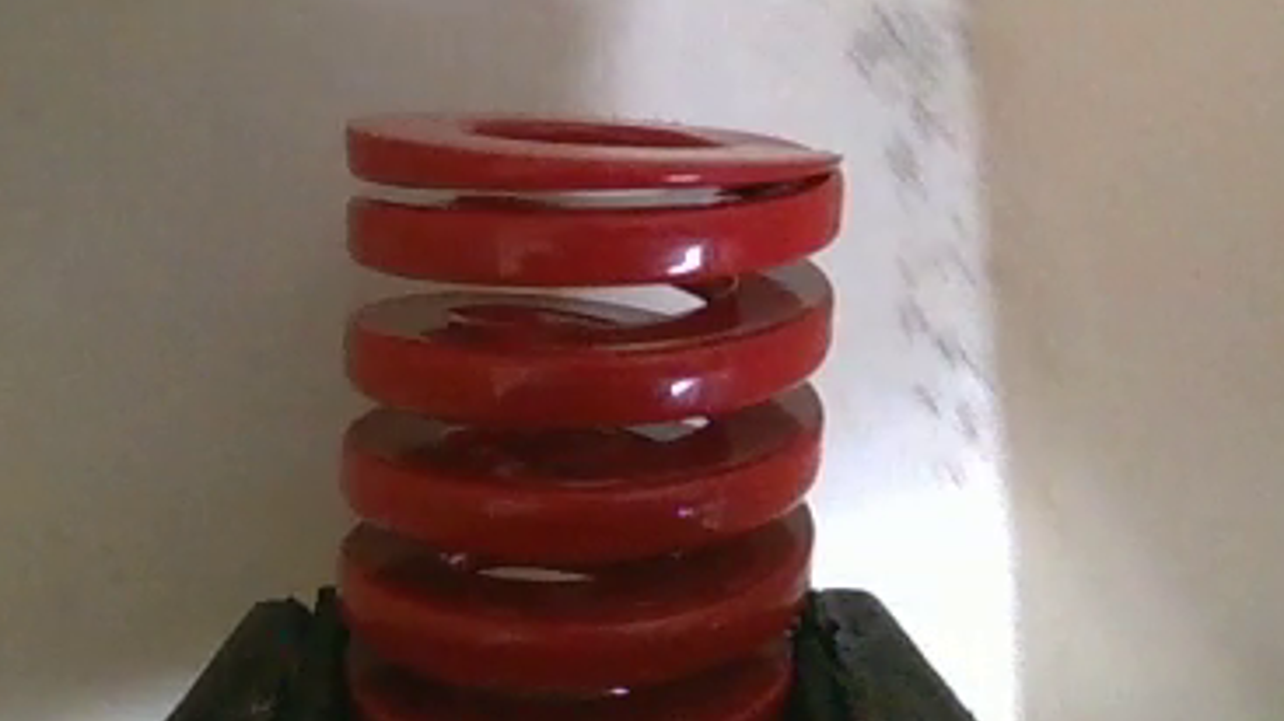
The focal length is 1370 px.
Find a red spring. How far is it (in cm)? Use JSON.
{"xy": [582, 477], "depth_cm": 8.1}
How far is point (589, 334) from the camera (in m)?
0.08
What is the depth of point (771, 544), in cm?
8.5
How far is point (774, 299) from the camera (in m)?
0.09
